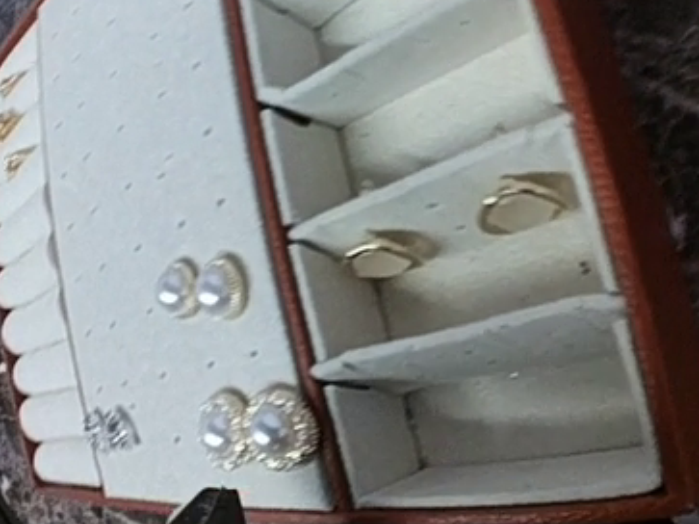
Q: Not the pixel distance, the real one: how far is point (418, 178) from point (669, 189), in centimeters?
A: 3.8 cm.
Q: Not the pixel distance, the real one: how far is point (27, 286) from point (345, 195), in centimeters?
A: 11.6 cm.
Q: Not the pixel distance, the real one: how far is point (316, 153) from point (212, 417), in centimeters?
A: 5.4 cm.
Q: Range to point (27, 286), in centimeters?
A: 18.3 cm.
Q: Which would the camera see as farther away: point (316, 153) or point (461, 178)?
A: Point (316, 153).
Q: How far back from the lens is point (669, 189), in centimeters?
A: 9.1 cm.
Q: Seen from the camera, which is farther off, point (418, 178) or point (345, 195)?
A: Point (345, 195).
